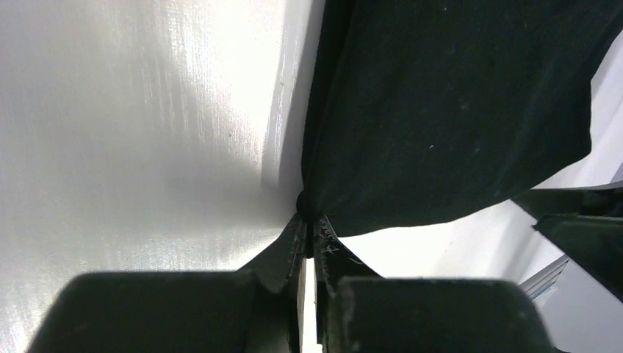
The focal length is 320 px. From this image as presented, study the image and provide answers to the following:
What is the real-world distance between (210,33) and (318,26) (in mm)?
39

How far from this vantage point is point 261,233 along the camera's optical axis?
14.2cm

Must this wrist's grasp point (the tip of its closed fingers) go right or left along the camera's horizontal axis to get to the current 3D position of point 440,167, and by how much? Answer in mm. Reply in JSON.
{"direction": "right", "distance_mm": 79}

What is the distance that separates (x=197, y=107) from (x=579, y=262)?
26.1 centimetres

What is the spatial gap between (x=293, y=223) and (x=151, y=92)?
0.067 m

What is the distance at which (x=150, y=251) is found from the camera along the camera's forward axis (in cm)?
11.6

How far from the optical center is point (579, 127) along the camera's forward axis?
0.870 feet

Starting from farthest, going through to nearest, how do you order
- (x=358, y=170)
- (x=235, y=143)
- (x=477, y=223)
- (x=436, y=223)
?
(x=477, y=223) > (x=436, y=223) > (x=358, y=170) > (x=235, y=143)

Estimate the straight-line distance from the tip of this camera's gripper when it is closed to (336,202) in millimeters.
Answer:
16

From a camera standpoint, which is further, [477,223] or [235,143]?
[477,223]

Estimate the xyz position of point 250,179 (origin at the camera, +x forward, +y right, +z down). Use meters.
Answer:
(0.126, -0.025, 0.000)

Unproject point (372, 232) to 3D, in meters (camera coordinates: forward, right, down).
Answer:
(0.186, 0.035, 0.031)

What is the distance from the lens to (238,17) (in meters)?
0.098

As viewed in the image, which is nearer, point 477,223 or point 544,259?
point 477,223

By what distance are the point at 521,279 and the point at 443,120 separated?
0.440 meters

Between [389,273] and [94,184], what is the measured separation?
190 mm

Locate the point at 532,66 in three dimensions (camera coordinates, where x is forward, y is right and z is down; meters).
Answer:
(0.201, 0.141, -0.073)

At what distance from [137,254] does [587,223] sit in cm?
26.8

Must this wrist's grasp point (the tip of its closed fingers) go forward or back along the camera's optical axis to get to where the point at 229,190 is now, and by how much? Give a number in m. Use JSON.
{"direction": "back", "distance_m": 0.026}

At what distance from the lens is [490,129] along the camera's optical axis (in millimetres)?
204

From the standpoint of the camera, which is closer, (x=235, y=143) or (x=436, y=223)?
(x=235, y=143)

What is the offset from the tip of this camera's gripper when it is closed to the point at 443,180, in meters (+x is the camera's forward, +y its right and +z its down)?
(0.050, 0.085, -0.018)

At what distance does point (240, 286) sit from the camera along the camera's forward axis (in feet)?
0.114

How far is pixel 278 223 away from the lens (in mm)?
146

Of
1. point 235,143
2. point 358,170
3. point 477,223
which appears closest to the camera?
point 235,143

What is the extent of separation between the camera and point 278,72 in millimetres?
113

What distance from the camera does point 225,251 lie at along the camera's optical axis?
0.443ft
